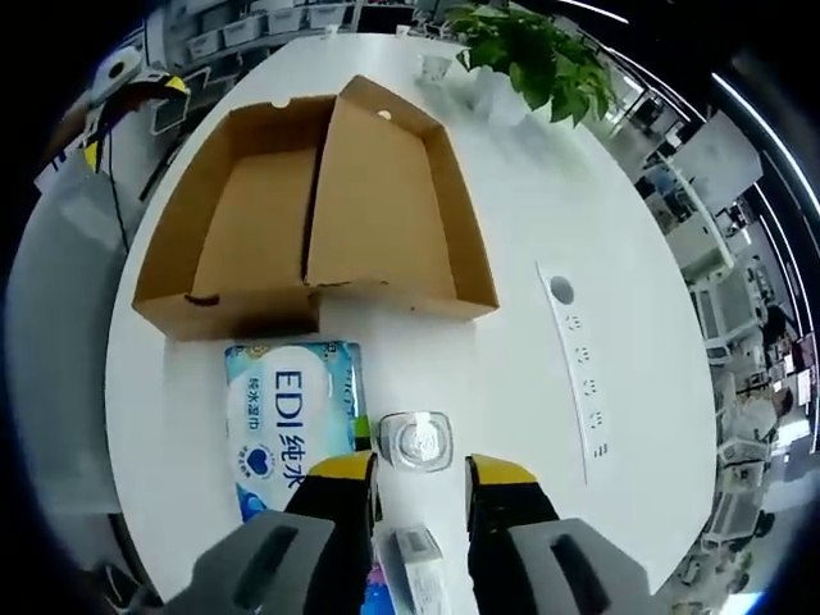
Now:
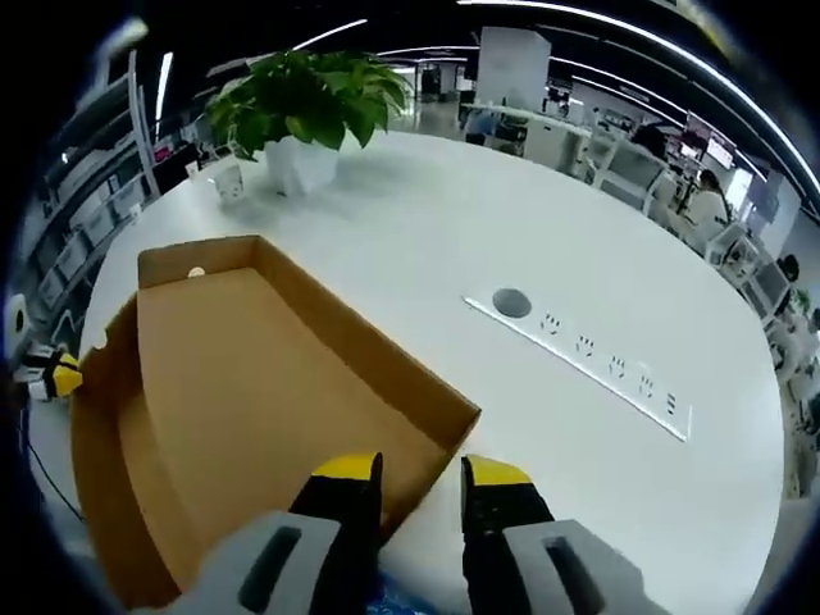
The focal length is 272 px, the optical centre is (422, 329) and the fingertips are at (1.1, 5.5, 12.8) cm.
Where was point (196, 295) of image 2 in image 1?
[377, 130]
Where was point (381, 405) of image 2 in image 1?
[448, 268]
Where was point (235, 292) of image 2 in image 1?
[402, 147]
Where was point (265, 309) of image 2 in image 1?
[420, 170]
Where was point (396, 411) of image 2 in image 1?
[451, 276]
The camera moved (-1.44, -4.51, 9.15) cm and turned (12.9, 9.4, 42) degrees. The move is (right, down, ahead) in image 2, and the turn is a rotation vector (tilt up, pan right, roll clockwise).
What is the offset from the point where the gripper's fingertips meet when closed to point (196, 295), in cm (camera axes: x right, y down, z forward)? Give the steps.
Match in image 1: (377, 130)
Lens distortion: too large to triangulate
Depth ≈ 19.8 cm
Right of the camera ≈ -22.4 cm
Down from the camera ≈ -3.4 cm
From the fingertips = (right, down, depth) - fingertips = (-22.4, -3.4, 19.8) - (1.1, 5.5, 12.8) = (-23.5, -8.9, 7.0) cm
Is that point where the fingertips would close? no
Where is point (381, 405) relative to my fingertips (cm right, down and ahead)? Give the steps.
Match in image 1: (448, 268)
Lens distortion: too large to triangulate
Depth ≈ 18.5 cm
Right of the camera ≈ -2.9 cm
Down from the camera ≈ 5.3 cm
From the fingertips = (right, down, depth) - fingertips = (-2.9, 5.3, 18.5) - (1.1, 5.5, 12.8) = (-4.0, -0.2, 5.7) cm
Is that point where the fingertips would close? no
